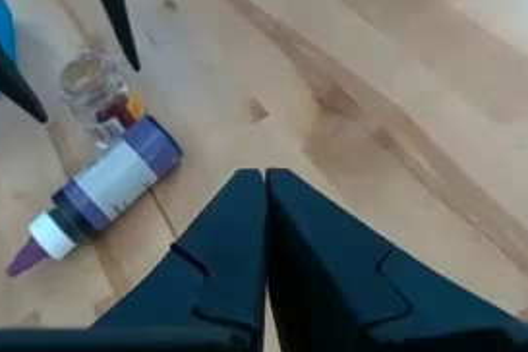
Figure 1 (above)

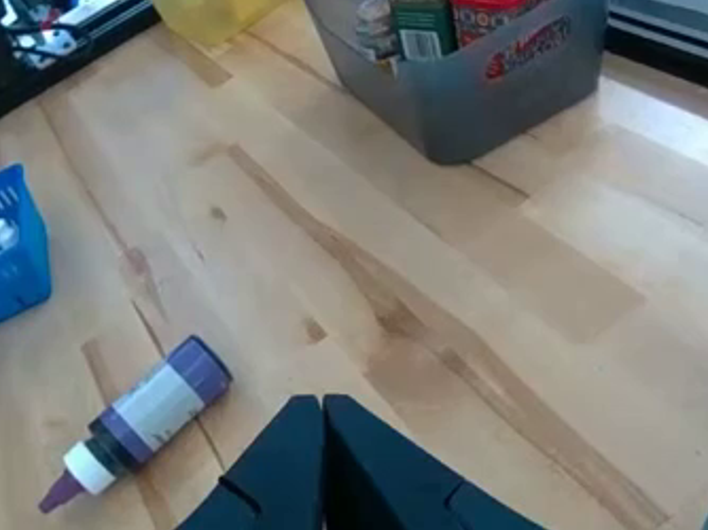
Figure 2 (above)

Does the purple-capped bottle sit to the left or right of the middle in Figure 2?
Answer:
Left
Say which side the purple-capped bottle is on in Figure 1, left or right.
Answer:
Left
